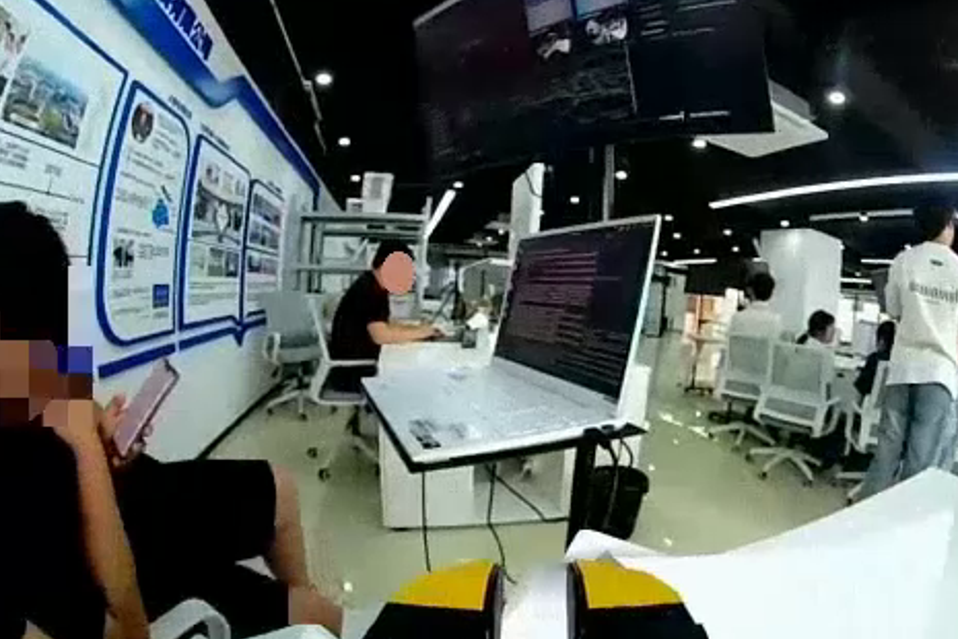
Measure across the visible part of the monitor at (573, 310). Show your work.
True size ~ 22.0 cm
Edges: (558, 379), (592, 226)
Apparent size = sqrt((592 - 558)**2 + (379 - 226)**2) = 157 px
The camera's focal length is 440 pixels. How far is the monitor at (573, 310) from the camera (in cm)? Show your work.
Depth = focal length * true size / apparent size = 440 * 22.0 / 157 = 61.7 cm
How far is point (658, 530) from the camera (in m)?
2.065
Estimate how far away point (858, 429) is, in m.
2.183
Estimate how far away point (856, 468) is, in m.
2.382
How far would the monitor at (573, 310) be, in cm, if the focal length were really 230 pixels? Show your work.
Depth = focal length * true size / apparent size = 230 * 22.0 / 157 = 32.2 cm
